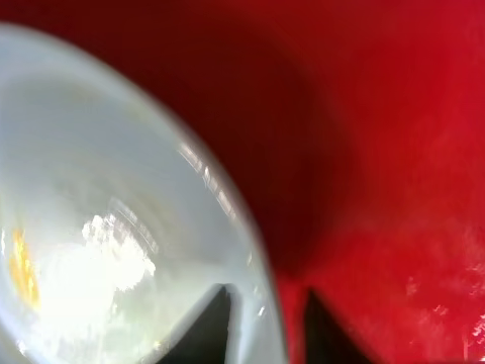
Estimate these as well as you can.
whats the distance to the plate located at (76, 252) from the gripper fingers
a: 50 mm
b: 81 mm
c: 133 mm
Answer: b: 81 mm
